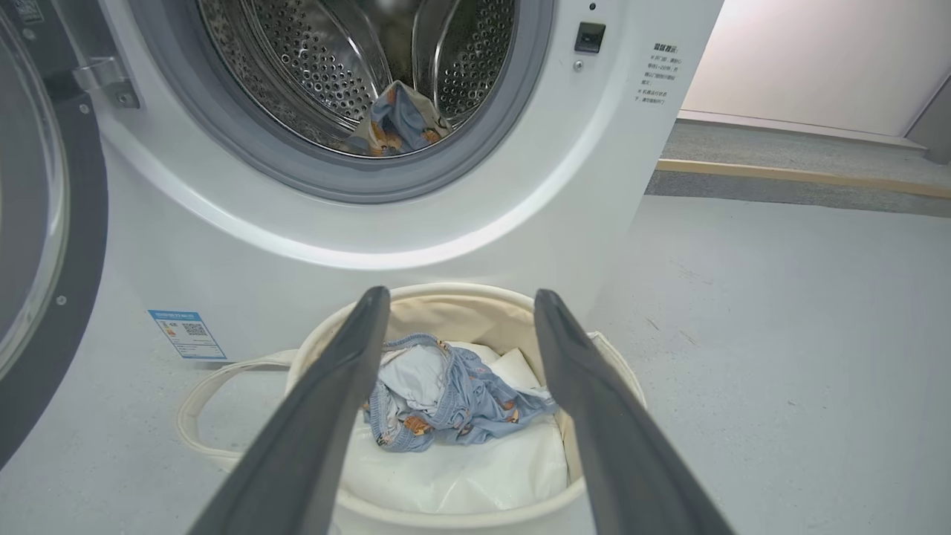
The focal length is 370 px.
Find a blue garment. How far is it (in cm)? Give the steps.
Location: (484, 411)
Edges: (452, 346), (465, 444)
Size in the image = sqrt((465 - 452)^2 + (444 - 346)^2) = 99 px
Real size ≈ 10.4 cm
Distance = focal length * real size / size in the image = 370 * 10.4 / 99 = 38.9 cm
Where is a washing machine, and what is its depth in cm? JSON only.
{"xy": [186, 105], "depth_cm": 31.3}
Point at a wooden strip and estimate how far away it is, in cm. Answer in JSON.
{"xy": [681, 166], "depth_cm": 109.0}
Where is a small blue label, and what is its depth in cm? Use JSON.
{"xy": [183, 325], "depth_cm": 48.2}
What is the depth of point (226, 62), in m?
0.358
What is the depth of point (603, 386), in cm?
7.1
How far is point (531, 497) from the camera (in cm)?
33.8
